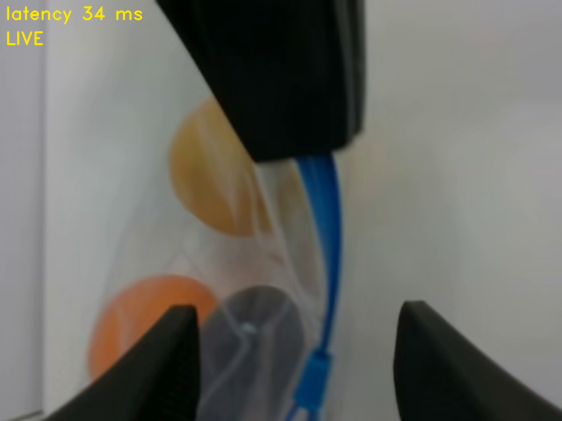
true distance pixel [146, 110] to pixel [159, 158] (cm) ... 3.8
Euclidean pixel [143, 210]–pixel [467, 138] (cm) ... 23.3
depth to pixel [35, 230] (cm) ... 49.2
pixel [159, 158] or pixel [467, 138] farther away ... pixel [159, 158]
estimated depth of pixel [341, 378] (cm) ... 27.3
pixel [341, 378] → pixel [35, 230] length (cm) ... 34.3
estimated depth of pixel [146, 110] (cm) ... 38.1
